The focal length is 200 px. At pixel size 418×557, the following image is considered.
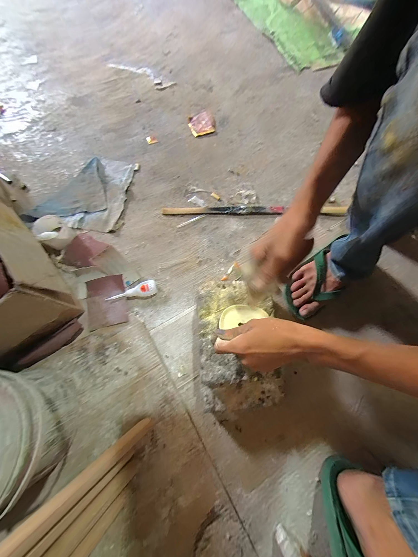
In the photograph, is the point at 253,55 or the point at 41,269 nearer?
the point at 41,269

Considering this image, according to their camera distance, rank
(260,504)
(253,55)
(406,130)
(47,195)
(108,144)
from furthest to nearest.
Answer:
1. (253,55)
2. (108,144)
3. (47,195)
4. (260,504)
5. (406,130)

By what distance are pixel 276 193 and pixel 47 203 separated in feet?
2.020

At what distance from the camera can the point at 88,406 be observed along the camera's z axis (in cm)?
36.4

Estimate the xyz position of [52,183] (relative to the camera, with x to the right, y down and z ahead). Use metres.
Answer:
(-0.438, -0.266, 0.547)

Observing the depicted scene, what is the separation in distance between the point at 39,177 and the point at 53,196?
0.088 m

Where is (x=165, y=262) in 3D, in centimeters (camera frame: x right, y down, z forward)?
(-10.5, -3.9, 47.7)

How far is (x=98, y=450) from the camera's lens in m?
0.344

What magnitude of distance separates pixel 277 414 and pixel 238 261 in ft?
1.069

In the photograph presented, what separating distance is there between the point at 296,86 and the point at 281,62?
0.162 m

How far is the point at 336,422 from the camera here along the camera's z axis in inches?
14.78

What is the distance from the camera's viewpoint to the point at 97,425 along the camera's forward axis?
0.357 meters

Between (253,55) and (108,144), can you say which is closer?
(108,144)

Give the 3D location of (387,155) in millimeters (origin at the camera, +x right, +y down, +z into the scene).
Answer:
(165, -114, 181)

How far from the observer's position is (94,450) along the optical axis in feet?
1.130

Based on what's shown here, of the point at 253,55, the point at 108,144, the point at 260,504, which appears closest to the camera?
the point at 260,504

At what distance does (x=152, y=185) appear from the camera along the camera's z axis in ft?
1.813

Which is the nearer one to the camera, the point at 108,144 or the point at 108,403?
the point at 108,403

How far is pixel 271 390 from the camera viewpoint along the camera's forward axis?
13.48 inches

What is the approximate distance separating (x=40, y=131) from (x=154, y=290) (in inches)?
25.76

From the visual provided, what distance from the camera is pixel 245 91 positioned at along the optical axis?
2.321 feet

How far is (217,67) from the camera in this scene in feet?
2.470

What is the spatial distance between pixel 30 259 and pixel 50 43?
1.023 meters
